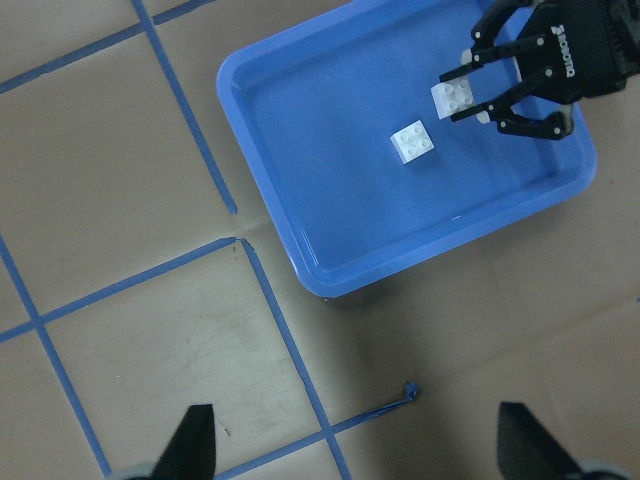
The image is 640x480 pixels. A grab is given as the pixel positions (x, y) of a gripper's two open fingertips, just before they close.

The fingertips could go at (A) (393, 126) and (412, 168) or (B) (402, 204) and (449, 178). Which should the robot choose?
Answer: A

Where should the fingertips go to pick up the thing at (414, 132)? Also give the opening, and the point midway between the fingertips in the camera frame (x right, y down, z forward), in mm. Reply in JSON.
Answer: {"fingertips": [[387, 156], [432, 130]], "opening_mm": 55, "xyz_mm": [93, -105, 494]}

